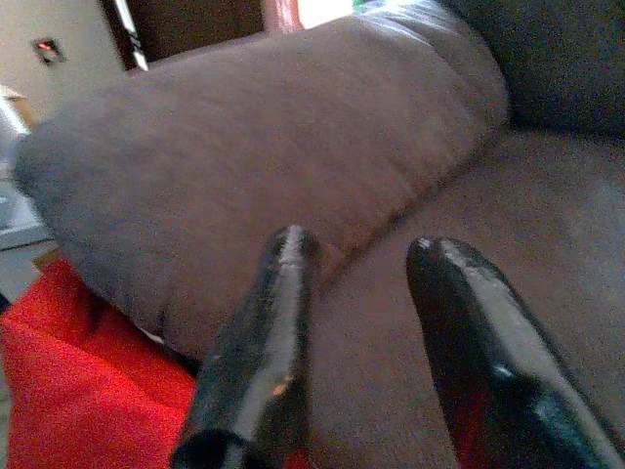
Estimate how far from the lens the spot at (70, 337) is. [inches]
The range from the camera to the spot at (70, 337) is 11.0 in.
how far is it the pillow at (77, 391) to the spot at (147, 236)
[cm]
The estimated distance from the spot at (147, 236) to the pillow at (77, 391) is 9.8 cm.
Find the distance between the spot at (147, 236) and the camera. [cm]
From where the picture was taken, the spot at (147, 236) is about 24.5 cm away.
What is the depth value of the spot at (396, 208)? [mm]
The spot at (396, 208) lies at roughly 351 mm from the camera.
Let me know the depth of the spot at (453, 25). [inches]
Seen from the camera, the spot at (453, 25) lies at a depth of 20.7 in.
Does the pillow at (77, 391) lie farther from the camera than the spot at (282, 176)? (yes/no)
no
